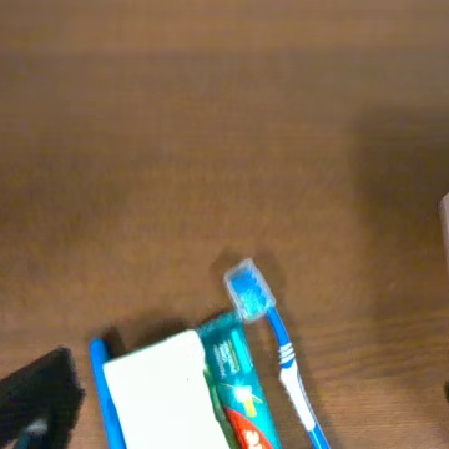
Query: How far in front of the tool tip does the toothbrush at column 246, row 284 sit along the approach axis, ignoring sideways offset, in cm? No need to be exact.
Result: 15 cm
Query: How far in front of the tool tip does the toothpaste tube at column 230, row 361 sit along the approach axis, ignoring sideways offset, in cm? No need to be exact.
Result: 12 cm
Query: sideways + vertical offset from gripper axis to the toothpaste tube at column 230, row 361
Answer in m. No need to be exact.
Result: 0.02 m left, 0.11 m down
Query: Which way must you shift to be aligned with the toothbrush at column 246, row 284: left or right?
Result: Left
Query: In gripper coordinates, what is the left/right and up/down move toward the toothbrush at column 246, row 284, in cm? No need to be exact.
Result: 1 cm left, 8 cm down
